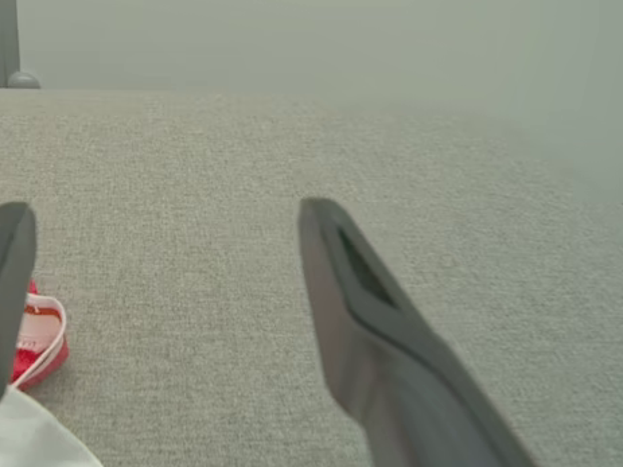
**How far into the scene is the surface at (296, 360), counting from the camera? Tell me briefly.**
The estimated depth of the surface at (296, 360) from the camera is 269 millimeters.

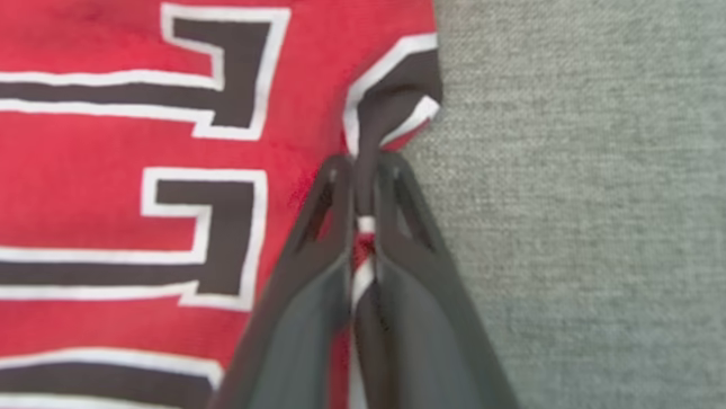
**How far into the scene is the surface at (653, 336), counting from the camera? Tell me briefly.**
The estimated depth of the surface at (653, 336) from the camera is 93 millimeters.

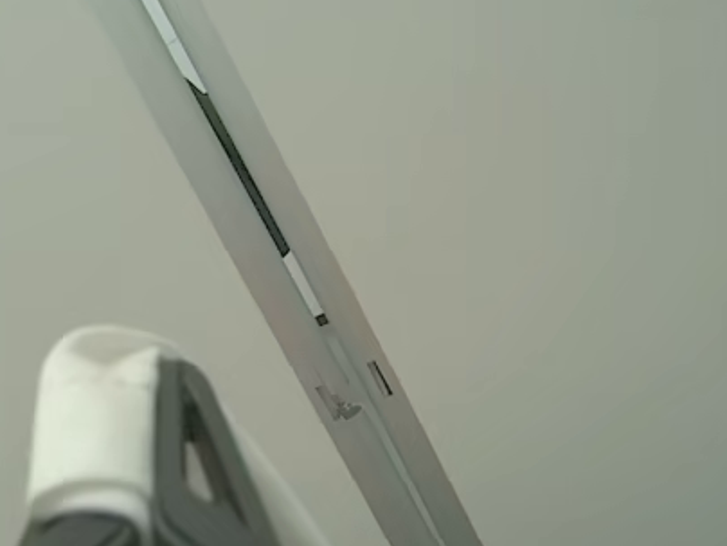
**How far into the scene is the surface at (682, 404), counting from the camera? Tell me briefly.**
The estimated depth of the surface at (682, 404) from the camera is 772 millimeters.

